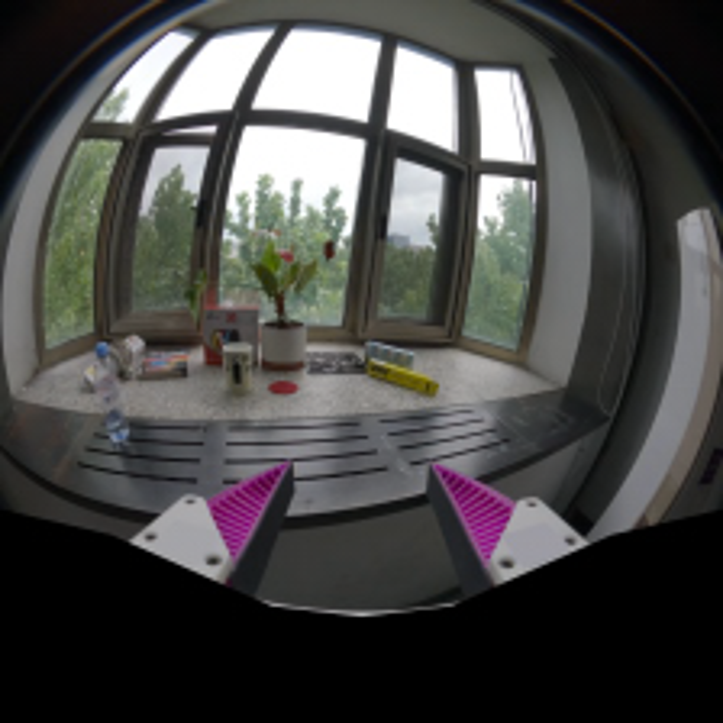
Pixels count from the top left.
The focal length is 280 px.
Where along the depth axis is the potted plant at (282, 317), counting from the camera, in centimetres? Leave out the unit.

96.9

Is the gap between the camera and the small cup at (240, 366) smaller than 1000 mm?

yes

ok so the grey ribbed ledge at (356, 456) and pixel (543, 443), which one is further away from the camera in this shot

pixel (543, 443)

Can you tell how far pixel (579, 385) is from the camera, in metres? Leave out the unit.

1.017

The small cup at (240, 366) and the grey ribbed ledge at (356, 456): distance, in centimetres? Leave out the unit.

38.1

